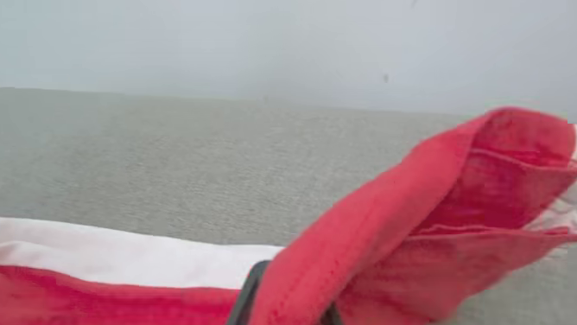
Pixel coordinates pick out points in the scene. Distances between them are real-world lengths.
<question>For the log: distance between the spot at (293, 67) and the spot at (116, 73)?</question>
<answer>Approx. 31.1 cm</answer>
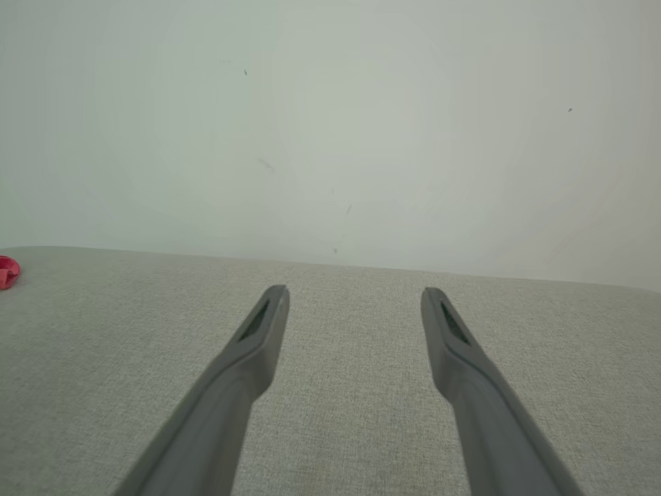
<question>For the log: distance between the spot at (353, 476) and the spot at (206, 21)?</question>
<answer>Approx. 69.9 cm</answer>
